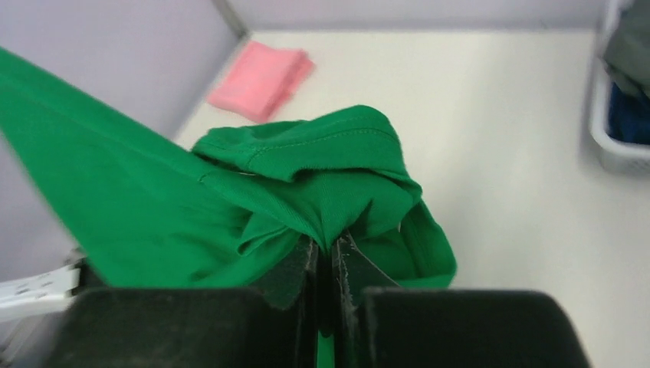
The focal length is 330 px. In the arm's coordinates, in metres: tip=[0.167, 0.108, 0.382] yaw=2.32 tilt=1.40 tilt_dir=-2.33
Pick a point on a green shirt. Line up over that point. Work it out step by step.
Green shirt: pixel (322, 176)
Going straight down, the gripper lands at: (326, 228)
Error right in the picture ≈ 0.005 m
Error up in the picture ≈ 0.016 m
Picture right, in the arm's axes = (cos(yaw), sin(yaw)) = (cos(2.32), sin(2.32)) = (-0.681, 0.732)
Picture up, in the arm's axes = (-sin(yaw), cos(yaw)) = (-0.732, -0.681)
Move = error right * picture right + error up * picture up = 0.005 * (-0.681, 0.732) + 0.016 * (-0.732, -0.681) = (-0.015, -0.007) m
New position = tip + move = (0.167, 0.108) + (-0.015, -0.007) = (0.152, 0.101) m
Distance to move = sqrt((-0.015)^2 + (-0.007)^2) = 0.017 m
Already lined up (within 0.02 m)? 0.017 < 0.02, so yes
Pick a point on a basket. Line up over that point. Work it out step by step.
Basket: pixel (614, 146)
Going straight down, the gripper lands at: (326, 228)
Error right in the picture ≈ 0.261 m
Error up in the picture ≈ 0.179 m
Picture right, in the arm's axes = (cos(yaw), sin(yaw)) = (cos(2.32), sin(2.32)) = (-0.681, 0.732)
Picture up, in the arm's axes = (-sin(yaw), cos(yaw)) = (-0.732, -0.681)
Move = error right * picture right + error up * picture up = 0.261 * (-0.681, 0.732) + 0.179 * (-0.732, -0.681) = (-0.309, 0.069) m
New position = tip + move = (0.167, 0.108) + (-0.309, 0.069) = (-0.142, 0.177) m
Distance to move = sqrt((-0.309)^2 + 0.069^2) = 0.317 m
Already lined up (within 0.02 m)? 0.317 >= 0.02, so no
